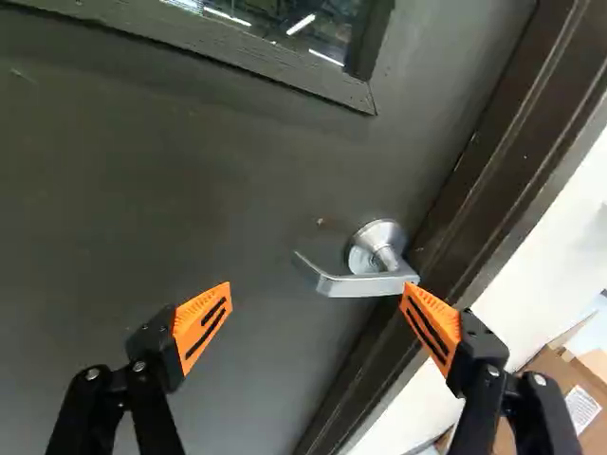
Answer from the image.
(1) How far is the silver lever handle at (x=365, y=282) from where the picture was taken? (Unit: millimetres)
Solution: Around 225 millimetres.
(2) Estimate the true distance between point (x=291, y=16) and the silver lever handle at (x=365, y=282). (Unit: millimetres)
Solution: Around 228 millimetres.
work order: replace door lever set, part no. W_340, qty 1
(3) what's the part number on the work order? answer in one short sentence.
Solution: the part number is W_340.
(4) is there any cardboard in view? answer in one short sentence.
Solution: yes, there's some cardboard at the lower right.
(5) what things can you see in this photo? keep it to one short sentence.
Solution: there's a dark door with a window and a metal lever, a door frame, a white wall, a cardboard box and two gripper fingers.
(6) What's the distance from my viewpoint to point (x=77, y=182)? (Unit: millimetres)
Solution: Approximately 161 millimetres.
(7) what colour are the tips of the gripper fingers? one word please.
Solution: orange
